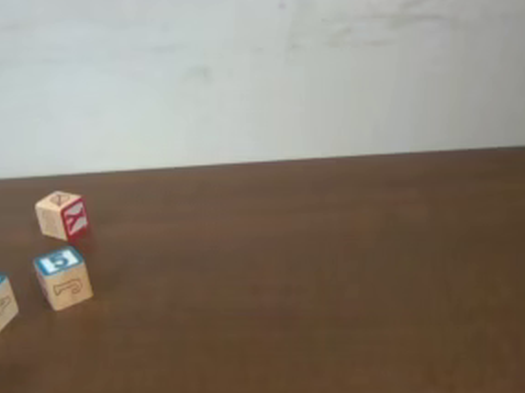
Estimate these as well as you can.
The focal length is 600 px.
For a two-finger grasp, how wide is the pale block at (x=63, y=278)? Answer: 3.3 centimeters
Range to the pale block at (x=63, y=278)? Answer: 42.5 centimeters
